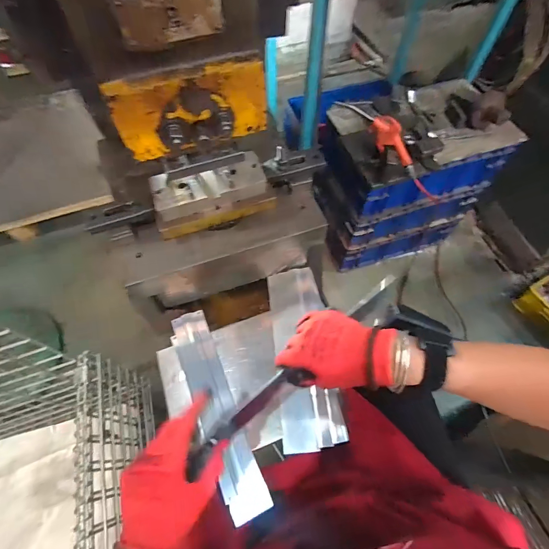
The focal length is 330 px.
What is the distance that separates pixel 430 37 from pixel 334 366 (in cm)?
263.9

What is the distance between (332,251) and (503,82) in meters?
0.77

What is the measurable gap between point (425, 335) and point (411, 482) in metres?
0.25

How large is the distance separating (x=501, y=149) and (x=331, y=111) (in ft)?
1.62

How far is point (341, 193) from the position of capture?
1.07 m

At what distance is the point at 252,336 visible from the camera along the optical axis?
0.65 metres

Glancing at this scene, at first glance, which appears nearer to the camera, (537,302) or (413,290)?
(537,302)

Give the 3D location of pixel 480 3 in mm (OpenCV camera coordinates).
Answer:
(1090, -1430, 1746)

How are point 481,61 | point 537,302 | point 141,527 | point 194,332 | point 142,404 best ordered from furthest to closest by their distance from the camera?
point 537,302 → point 481,61 → point 142,404 → point 194,332 → point 141,527

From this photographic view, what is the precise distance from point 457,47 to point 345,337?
2442 mm

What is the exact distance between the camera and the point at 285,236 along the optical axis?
2.053ft

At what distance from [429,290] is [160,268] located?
105.7 cm

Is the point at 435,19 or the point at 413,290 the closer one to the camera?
the point at 413,290

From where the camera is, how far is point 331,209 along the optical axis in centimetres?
121.1

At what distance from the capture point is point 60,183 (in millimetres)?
1269

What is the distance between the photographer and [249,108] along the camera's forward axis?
0.39m

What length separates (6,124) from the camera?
1.04 m

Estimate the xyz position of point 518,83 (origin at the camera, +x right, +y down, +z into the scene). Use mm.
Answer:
(763, -598, 1039)

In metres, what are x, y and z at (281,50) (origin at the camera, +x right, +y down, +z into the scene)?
(0.034, -1.110, 1.639)

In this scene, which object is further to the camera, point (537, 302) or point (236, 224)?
point (537, 302)

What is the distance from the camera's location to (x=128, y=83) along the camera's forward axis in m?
0.33

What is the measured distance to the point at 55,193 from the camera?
127.3 centimetres

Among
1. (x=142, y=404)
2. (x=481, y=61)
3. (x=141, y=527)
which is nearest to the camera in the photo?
(x=141, y=527)
